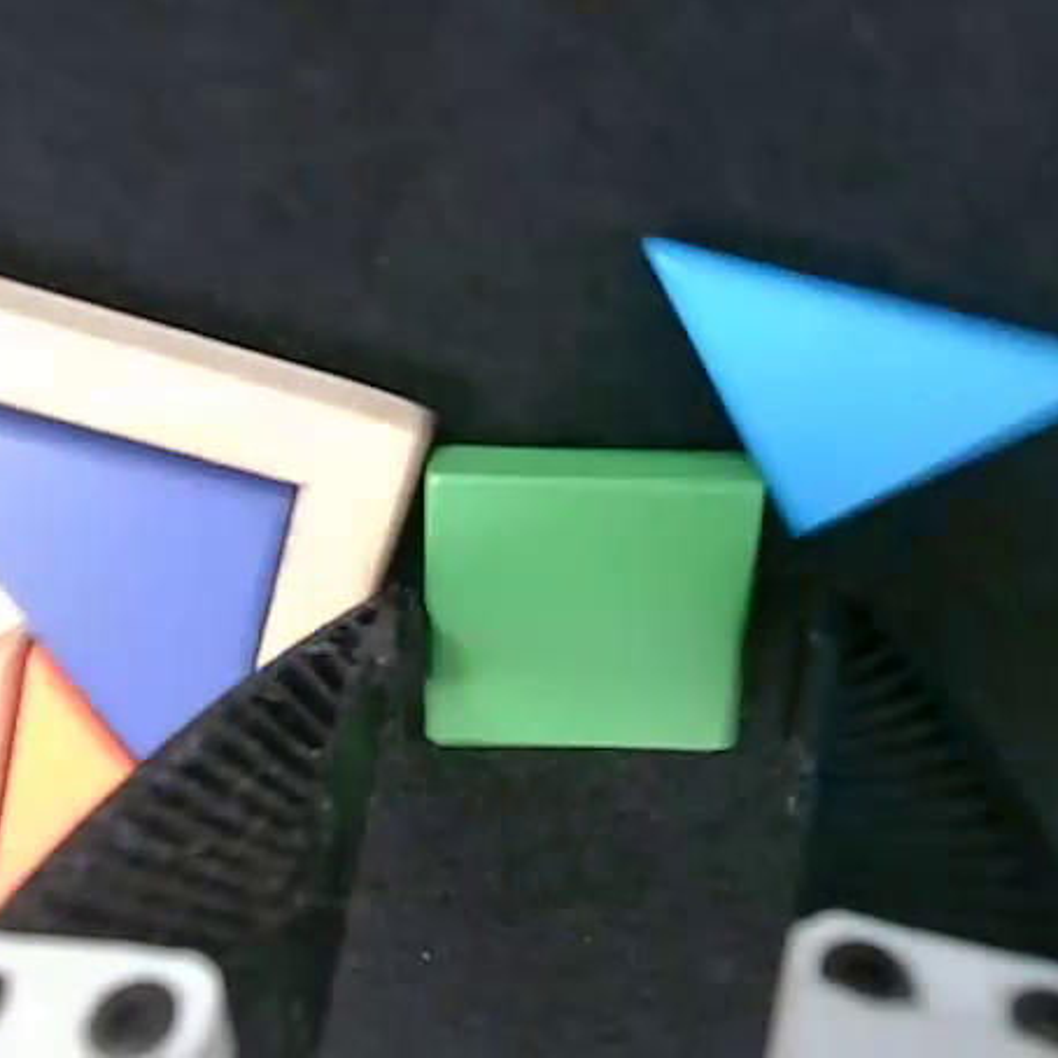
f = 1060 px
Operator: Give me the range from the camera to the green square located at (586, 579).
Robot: About 11.5 centimetres.
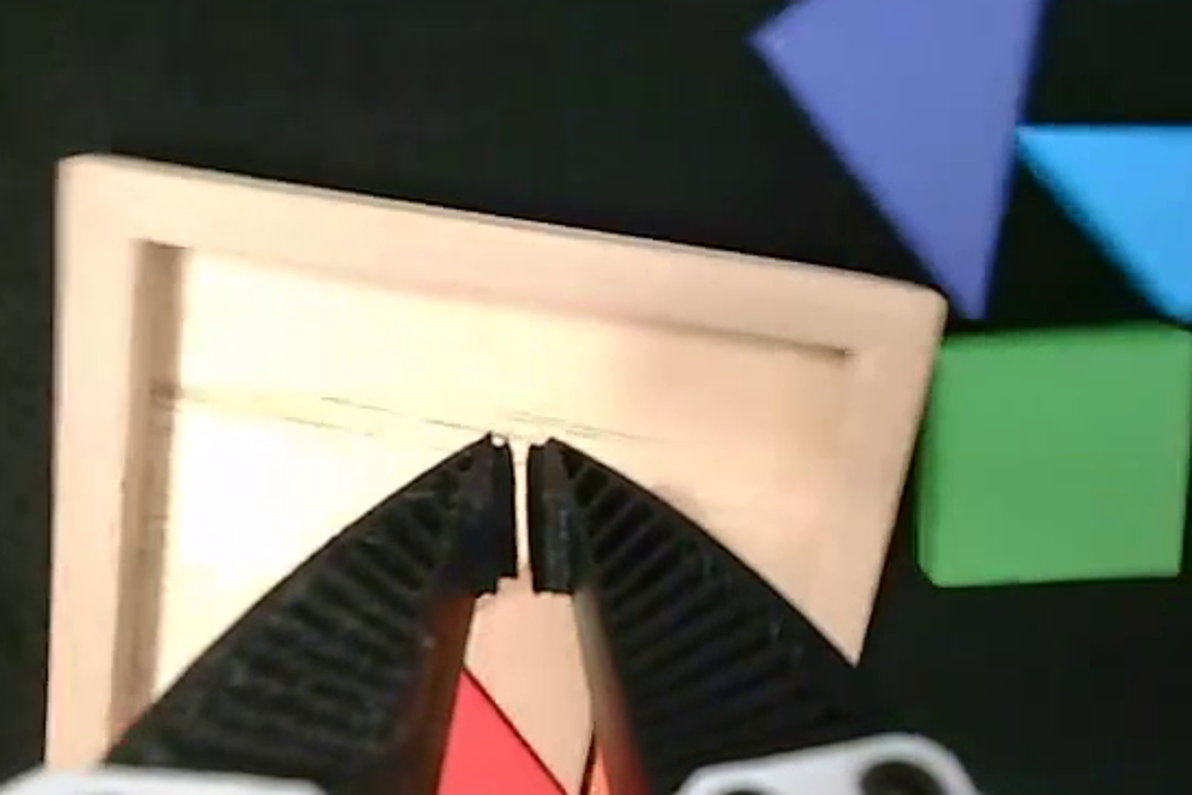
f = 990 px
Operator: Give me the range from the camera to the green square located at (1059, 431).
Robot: About 14.3 centimetres.
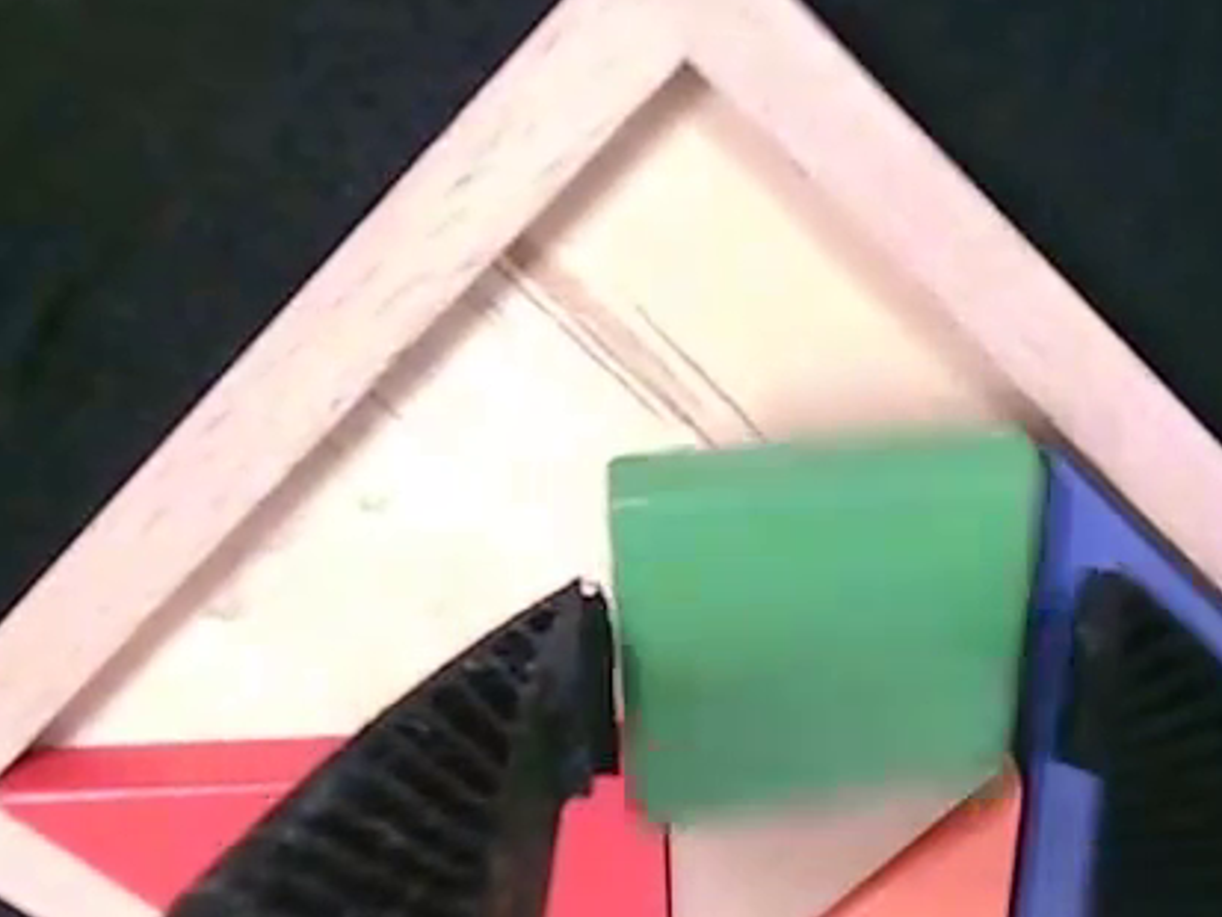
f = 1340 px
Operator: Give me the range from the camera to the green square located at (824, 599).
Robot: About 12.5 centimetres.
